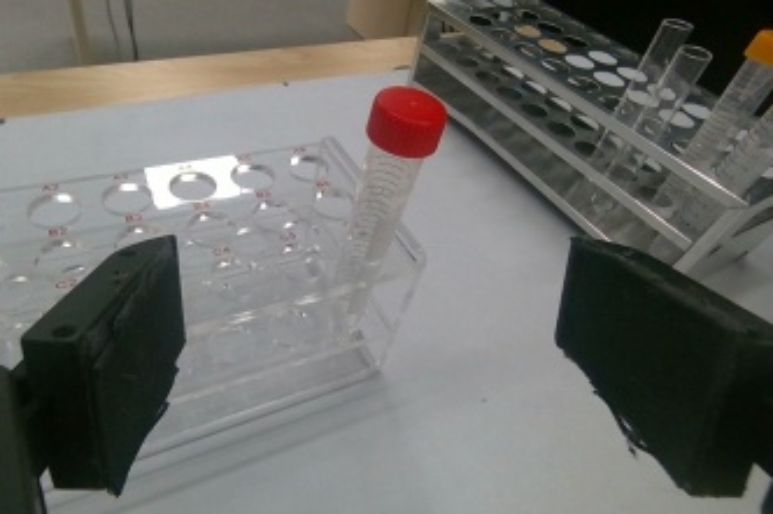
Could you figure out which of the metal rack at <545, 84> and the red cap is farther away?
the metal rack
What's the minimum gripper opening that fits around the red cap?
2.0 cm
